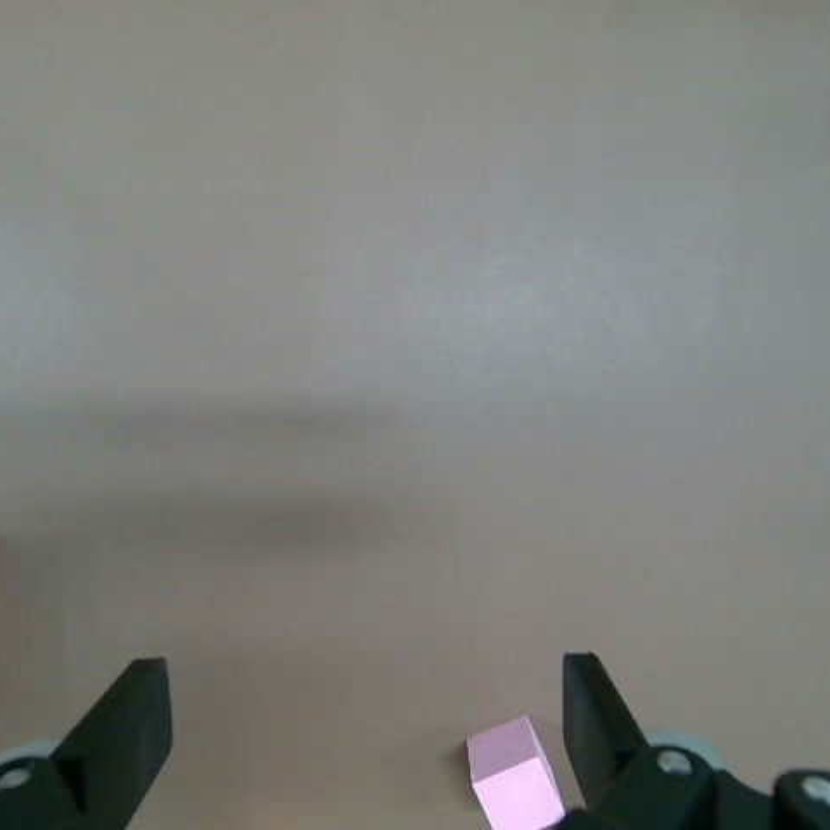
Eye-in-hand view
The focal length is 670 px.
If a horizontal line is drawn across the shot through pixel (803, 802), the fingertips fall above it.
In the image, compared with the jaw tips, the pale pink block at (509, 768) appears lower.
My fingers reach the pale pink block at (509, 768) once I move 3.7 inches right, 10.5 inches down and 13.6 inches forward.
